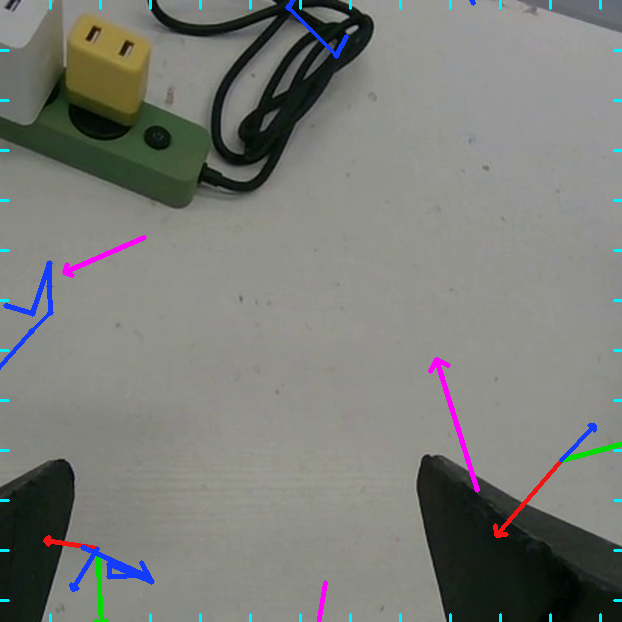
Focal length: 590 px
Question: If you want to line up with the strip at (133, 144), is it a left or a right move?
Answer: left

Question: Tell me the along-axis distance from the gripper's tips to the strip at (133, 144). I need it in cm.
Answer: around 25.3 cm

